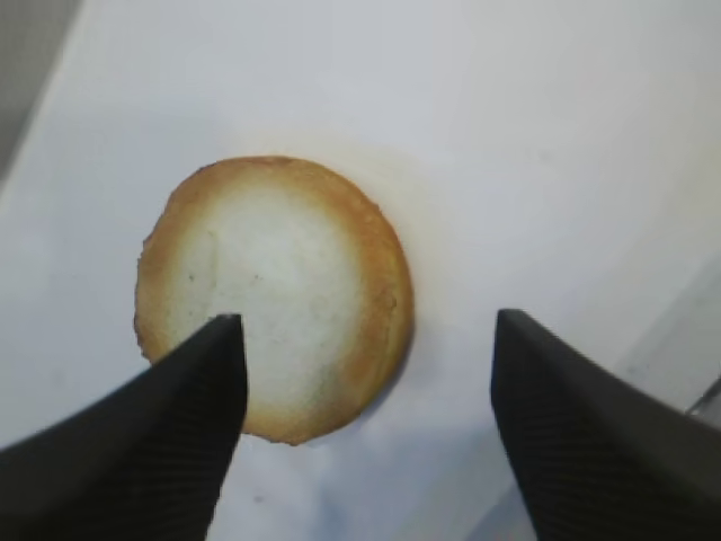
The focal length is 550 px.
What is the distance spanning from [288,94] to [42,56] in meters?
0.101

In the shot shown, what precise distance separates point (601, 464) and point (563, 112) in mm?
125

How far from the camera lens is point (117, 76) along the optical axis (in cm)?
20.8

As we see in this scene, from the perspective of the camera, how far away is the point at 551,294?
0.585ft

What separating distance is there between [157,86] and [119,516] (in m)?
0.174

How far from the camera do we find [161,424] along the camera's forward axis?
0.076 m

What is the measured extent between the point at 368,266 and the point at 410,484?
0.083 meters

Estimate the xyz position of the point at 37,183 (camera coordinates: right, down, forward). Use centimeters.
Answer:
(-13.0, -2.5, 22.4)

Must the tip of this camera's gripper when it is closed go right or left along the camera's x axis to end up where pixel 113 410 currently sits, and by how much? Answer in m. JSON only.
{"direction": "left", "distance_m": 0.036}

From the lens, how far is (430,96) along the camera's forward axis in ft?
0.589

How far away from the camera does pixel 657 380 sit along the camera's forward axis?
174 mm

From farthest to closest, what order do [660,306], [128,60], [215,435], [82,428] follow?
[128,60], [660,306], [215,435], [82,428]

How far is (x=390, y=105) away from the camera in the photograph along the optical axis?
183 millimetres

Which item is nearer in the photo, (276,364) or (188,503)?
(188,503)

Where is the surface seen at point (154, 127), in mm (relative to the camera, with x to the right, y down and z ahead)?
(-77, -44, 207)

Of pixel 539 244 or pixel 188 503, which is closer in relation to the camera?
pixel 188 503

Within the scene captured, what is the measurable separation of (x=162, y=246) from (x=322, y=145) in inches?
2.55

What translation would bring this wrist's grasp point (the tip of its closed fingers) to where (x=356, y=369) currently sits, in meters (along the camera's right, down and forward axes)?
(-0.003, 0.012, 0.057)

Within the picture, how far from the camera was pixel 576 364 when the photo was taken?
92 millimetres

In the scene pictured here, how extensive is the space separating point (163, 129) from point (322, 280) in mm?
86

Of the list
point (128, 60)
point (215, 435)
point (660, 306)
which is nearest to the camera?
point (215, 435)

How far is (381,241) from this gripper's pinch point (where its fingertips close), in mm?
62

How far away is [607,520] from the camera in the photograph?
0.070 m

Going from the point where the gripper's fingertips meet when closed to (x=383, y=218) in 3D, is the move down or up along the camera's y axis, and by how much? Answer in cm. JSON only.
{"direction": "up", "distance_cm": 3.7}

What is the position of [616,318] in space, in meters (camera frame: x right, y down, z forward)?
(0.080, 0.023, 0.175)

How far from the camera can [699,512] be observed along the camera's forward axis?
0.051 meters

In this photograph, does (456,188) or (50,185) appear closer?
(456,188)
